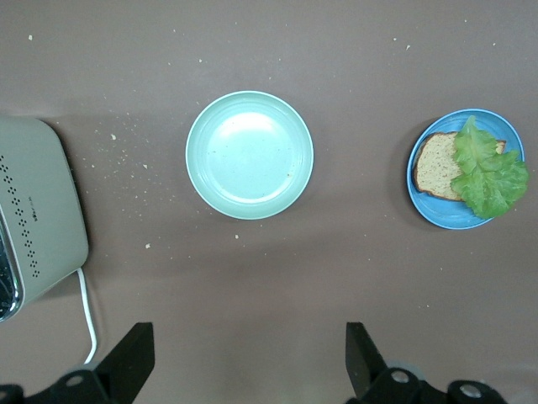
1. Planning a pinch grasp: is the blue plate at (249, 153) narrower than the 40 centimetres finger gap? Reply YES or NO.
YES.
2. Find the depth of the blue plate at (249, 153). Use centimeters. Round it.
52 centimetres.
